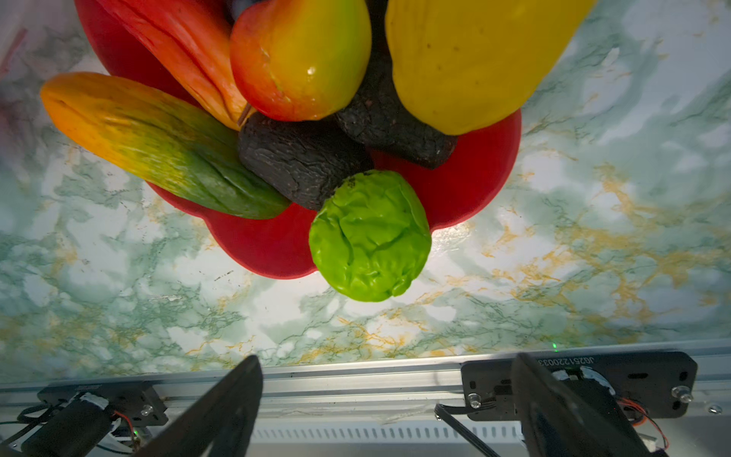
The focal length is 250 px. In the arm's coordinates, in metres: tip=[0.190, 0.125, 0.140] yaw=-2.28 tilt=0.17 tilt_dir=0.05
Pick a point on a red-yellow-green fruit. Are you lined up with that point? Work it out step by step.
Red-yellow-green fruit: pixel (300, 43)
Going straight down, the gripper lands at: (389, 299)
Error right in the image ≈ -0.036 m
Error up in the image ≈ 0.108 m
Image right, in the arm's axes = (cos(yaw), sin(yaw)) = (cos(-2.28), sin(-2.28)) = (-0.651, -0.759)
Image up, in the arm's axes = (-sin(yaw), cos(yaw)) = (0.759, -0.651)
Move = error right × image right + error up × image up = -0.036 × (-0.651, -0.759) + 0.108 × (0.759, -0.651) = (0.105, -0.043) m
Target = tip + move = (0.190, 0.125) + (0.105, -0.043) = (0.295, 0.082) m
Distance to move = √(0.105² + (-0.043)²) = 0.113 m
Lined up (within 0.02 m)? 0.113 ≥ 0.02, so no
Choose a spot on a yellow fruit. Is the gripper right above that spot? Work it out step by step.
Yellow fruit: pixel (476, 53)
Going straight down, the gripper lands at: (389, 299)
Error right in the image ≈ 0.028 m
Error up in the image ≈ 0.102 m
Image right, in the arm's axes = (cos(yaw), sin(yaw)) = (cos(-2.28), sin(-2.28)) = (-0.651, -0.759)
Image up, in the arm's axes = (-sin(yaw), cos(yaw)) = (0.759, -0.651)
Move = error right × image right + error up × image up = 0.028 × (-0.651, -0.759) + 0.102 × (0.759, -0.651) = (0.059, -0.088) m
Target = tip + move = (0.190, 0.125) + (0.059, -0.088) = (0.249, 0.037) m
Distance to move = √(0.059² + (-0.088)²) = 0.106 m
Lined up (within 0.02 m)? 0.106 ≥ 0.02, so no
